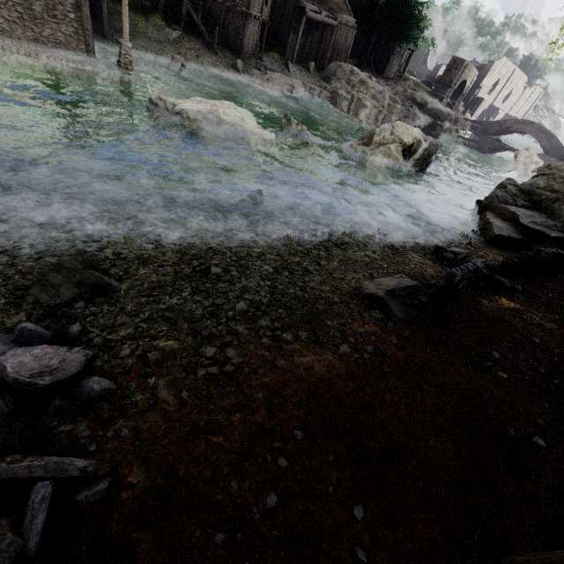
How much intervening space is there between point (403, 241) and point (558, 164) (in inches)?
528

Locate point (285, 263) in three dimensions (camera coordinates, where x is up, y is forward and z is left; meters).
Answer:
(0.49, 7.24, -0.08)

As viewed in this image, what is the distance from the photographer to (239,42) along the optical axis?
27.5 meters

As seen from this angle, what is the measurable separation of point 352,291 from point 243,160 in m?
11.6

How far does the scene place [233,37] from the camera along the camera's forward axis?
1078 inches

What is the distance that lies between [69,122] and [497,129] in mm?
59646

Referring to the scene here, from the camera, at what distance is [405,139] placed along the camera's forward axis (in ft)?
61.2

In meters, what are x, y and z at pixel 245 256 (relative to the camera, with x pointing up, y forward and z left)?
(0.64, 7.16, 0.93)

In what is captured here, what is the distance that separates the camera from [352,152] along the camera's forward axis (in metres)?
18.2

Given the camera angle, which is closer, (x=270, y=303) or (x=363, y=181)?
(x=270, y=303)

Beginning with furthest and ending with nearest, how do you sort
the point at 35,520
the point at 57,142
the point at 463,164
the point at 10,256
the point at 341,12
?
the point at 341,12 > the point at 463,164 > the point at 57,142 > the point at 10,256 > the point at 35,520

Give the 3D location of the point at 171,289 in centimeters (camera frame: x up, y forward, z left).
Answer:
(-15, 550, 216)

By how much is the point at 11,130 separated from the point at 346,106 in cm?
3202

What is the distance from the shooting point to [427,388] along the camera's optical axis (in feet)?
14.3

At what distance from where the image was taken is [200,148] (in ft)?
46.5

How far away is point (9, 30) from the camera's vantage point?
1537 centimetres

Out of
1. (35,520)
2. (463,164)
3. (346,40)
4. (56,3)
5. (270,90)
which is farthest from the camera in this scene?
(346,40)

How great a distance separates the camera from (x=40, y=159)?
9781mm

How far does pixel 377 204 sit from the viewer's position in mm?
15477

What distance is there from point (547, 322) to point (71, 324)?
10.2 metres

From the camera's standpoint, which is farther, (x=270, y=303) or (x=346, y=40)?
(x=346, y=40)

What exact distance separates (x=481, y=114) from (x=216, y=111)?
7194 centimetres

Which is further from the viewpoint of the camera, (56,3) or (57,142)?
(56,3)
